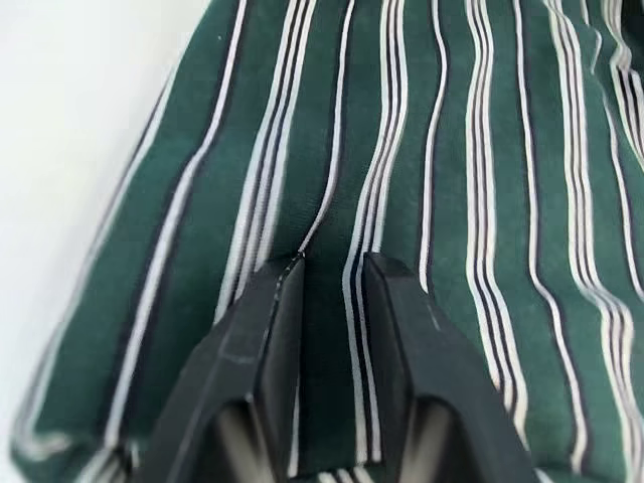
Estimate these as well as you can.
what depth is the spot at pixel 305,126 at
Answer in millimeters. It's 113 mm away.
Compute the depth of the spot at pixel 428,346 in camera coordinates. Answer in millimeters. Its depth is about 60 mm.
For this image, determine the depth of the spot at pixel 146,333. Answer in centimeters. The depth is 8.0 cm.
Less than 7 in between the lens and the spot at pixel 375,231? yes
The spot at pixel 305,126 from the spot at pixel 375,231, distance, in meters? ~0.047 m
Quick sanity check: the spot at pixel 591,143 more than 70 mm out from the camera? yes
